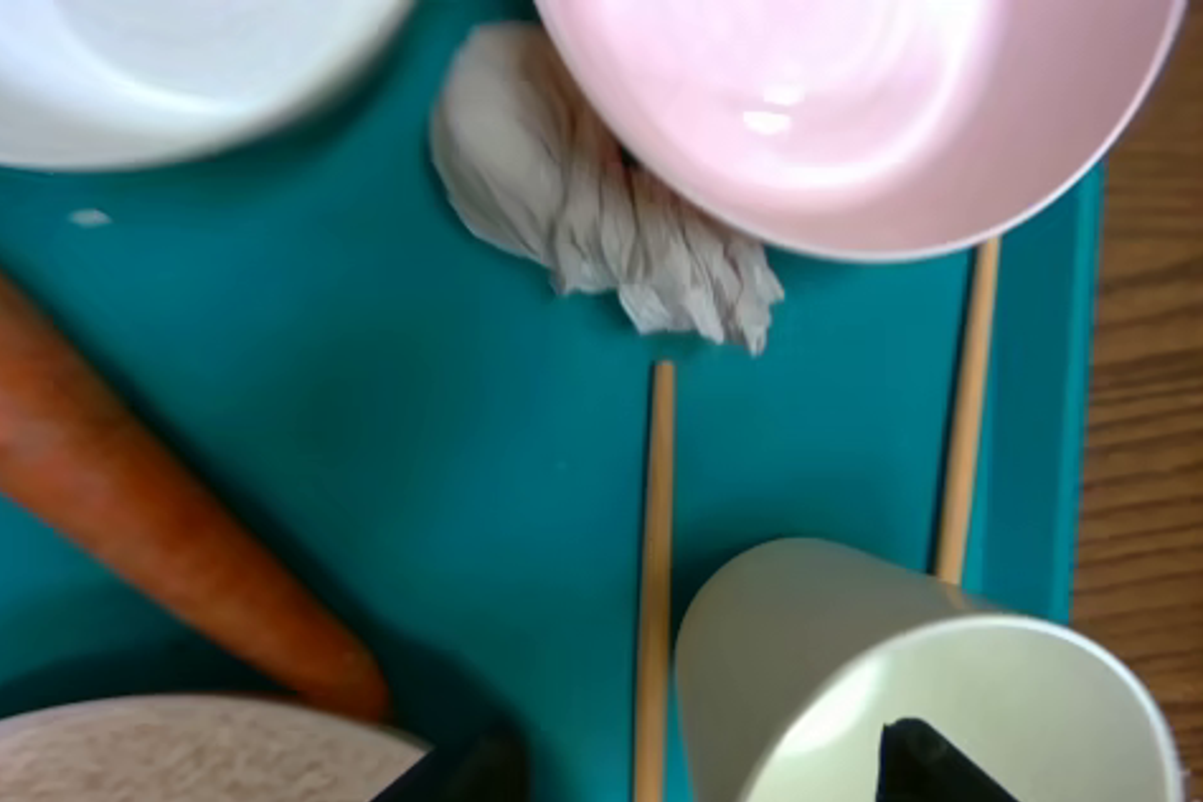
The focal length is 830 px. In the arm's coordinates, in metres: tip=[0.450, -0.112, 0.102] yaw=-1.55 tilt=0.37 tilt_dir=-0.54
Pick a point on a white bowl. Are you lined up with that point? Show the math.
White bowl: pixel (39, 85)
Going straight down, the gripper lands at: (614, 545)
Offset right in the picture ≈ -0.107 m
Offset up in the picture ≈ 0.093 m
Picture right, in the arm's axes = (cos(yaw), sin(yaw)) = (cos(-1.55), sin(-1.55)) = (0.021, -1.000)
Picture up, in the arm's axes = (-sin(yaw), cos(yaw)) = (1.000, 0.021)
Move = offset right × picture right + offset up × picture up = -0.107 × (0.021, -1.000) + 0.093 × (1.000, 0.021) = (0.091, 0.109) m
New position = tip + move = (0.450, -0.112) + (0.091, 0.109) = (0.541, -0.003) m
Length of the move = √(0.091² + 0.109²) = 0.142 m
Lined up (within 0.02 m)? 0.142 ≥ 0.02, so no
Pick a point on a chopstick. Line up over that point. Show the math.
Chopstick: pixel (661, 435)
Going straight down, the gripper lands at: (614, 545)
Offset right in the picture ≈ 0.011 m
Offset up in the picture ≈ 0.026 m
Picture right, in the arm's axes = (cos(yaw), sin(yaw)) = (cos(-1.55), sin(-1.55)) = (0.021, -1.000)
Picture up, in the arm's axes = (-sin(yaw), cos(yaw)) = (1.000, 0.021)
Move = offset right × picture right + offset up × picture up = 0.011 × (0.021, -1.000) + 0.026 × (1.000, 0.021) = (0.026, -0.010) m
New position = tip + move = (0.450, -0.112) + (0.026, -0.010) = (0.476, -0.122) m
Length of the move = √(0.026² + (-0.010)²) = 0.028 m
Already lined up (within 0.02 m)? 0.028 ≥ 0.02, so no
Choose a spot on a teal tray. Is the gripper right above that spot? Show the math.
Teal tray: pixel (402, 402)
Going straight down, the gripper lands at: (614, 545)
Offset right in the picture ≈ -0.045 m
Offset up in the picture ≈ 0.034 m
Picture right, in the arm's axes = (cos(yaw), sin(yaw)) = (cos(-1.55), sin(-1.55)) = (0.021, -1.000)
Picture up, in the arm's axes = (-sin(yaw), cos(yaw)) = (1.000, 0.021)
Move = offset right × picture right + offset up × picture up = -0.045 × (0.021, -1.000) + 0.034 × (1.000, 0.021) = (0.033, 0.046) m
New position = tip + move = (0.450, -0.112) + (0.033, 0.046) = (0.483, -0.066) m
Length of the move = √(0.033² + 0.046²) = 0.057 m
Lined up (within 0.02 m)? 0.057 ≥ 0.02, so no
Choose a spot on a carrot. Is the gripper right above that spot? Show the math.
Carrot: pixel (1, 397)
Going straight down, the gripper lands at: (614, 545)
Offset right in the picture ≈ -0.108 m
Offset up in the picture ≈ 0.036 m
Picture right, in the arm's axes = (cos(yaw), sin(yaw)) = (cos(-1.55), sin(-1.55)) = (0.021, -1.000)
Picture up, in the arm's axes = (-sin(yaw), cos(yaw)) = (1.000, 0.021)
Move = offset right × picture right + offset up × picture up = -0.108 × (0.021, -1.000) + 0.036 × (1.000, 0.021) = (0.034, 0.109) m
New position = tip + move = (0.450, -0.112) + (0.034, 0.109) = (0.484, -0.003) m
Length of the move = √(0.034² + 0.109²) = 0.114 m
Lined up (within 0.02 m)? 0.114 ≥ 0.02, so no
